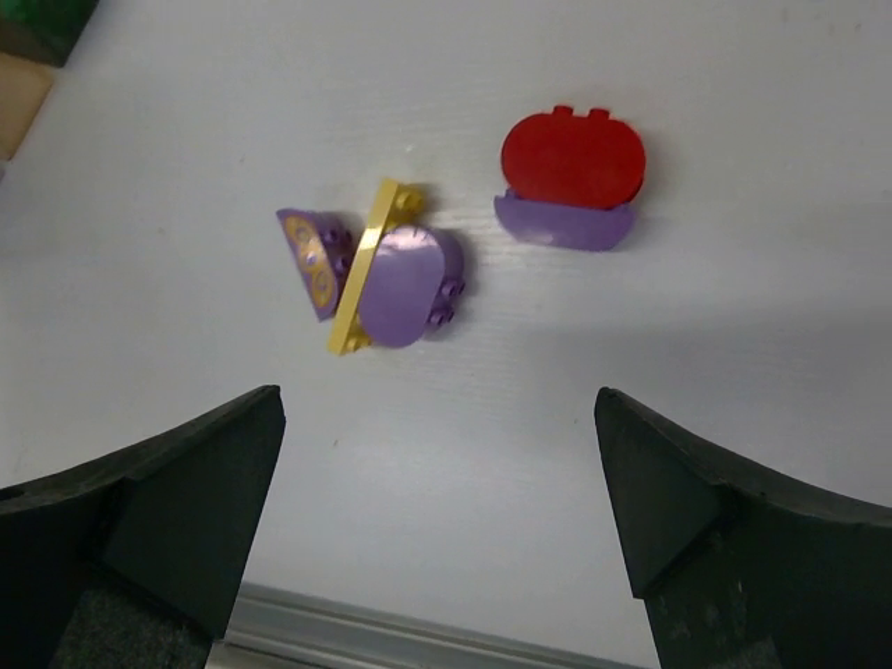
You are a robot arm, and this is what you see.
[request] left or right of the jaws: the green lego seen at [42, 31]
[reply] left
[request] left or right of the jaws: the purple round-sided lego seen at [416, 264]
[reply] left
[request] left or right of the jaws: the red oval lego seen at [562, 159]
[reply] right
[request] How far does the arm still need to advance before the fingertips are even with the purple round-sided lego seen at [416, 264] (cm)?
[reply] 11.7cm
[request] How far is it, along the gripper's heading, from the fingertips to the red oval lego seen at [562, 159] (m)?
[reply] 0.132m
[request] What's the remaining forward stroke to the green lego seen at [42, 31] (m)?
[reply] 0.270m
